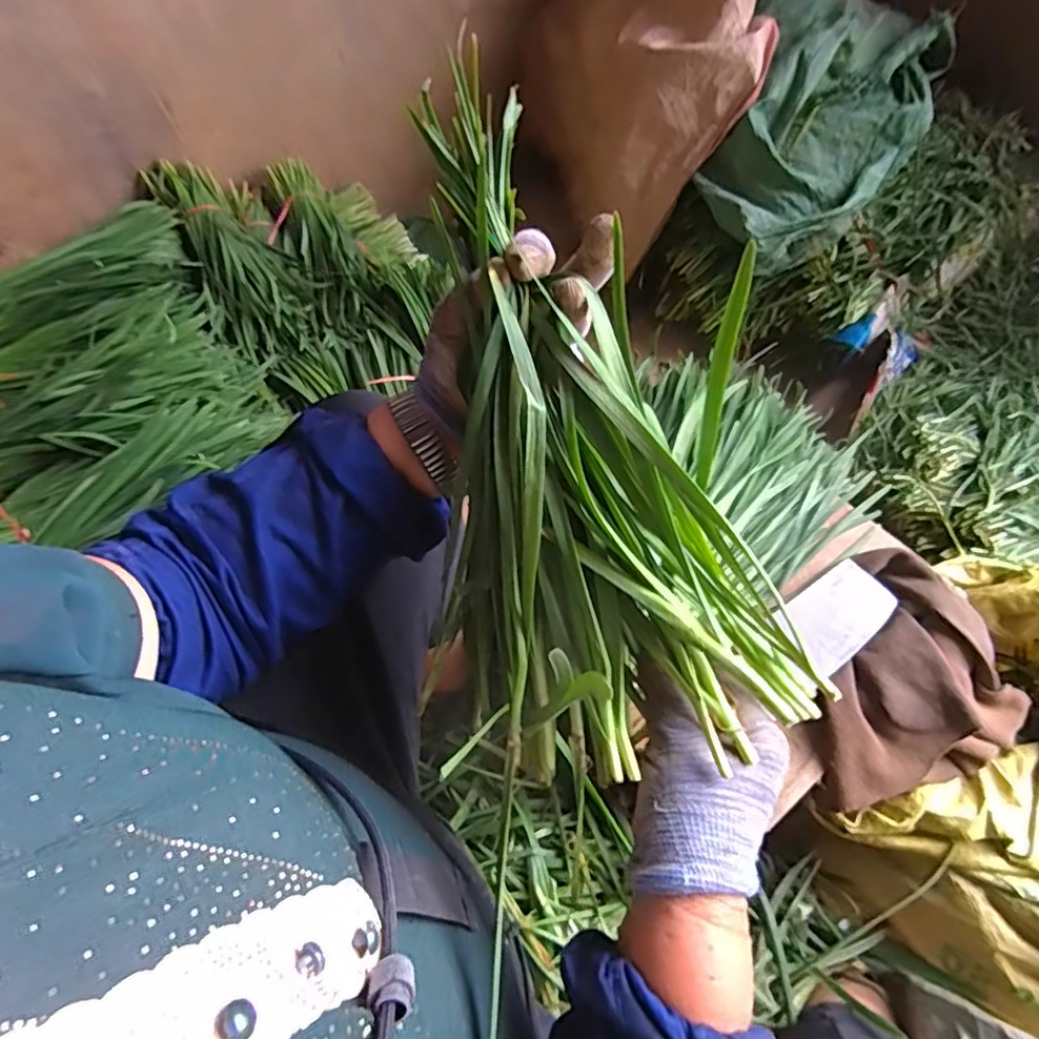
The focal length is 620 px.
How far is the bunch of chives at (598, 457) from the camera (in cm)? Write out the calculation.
Endpoints: (461, 33), (810, 718)
Actual size ≈ 41.2 cm
Size in pixels = √((810 − 461)² + (718 − 33)²) = 769 px
Depth = focal length × actual size / size in pixels = 620 × 41.2 / 769 = 33.2 cm
